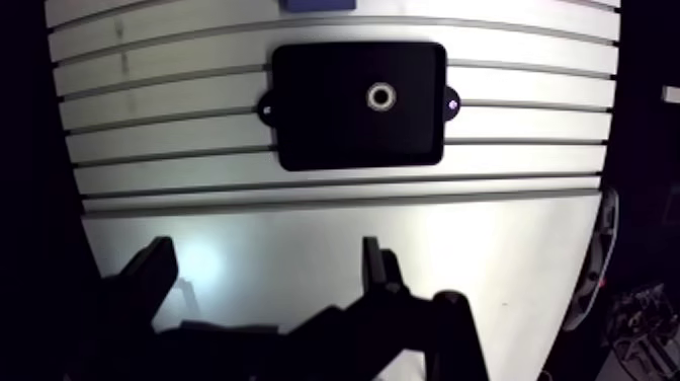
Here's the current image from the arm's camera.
[request] What's the range from the camera to the spot at (126,192)?
[reply] 49.3 cm
[request] What's the range from the camera to the spot at (121,21)?
[reply] 39.3 cm
[request] What's the range from the camera to the spot at (396,87)?
[reply] 43.7 cm
[request] What's the range from the camera to the spot at (253,250)?
[reply] 52.2 cm
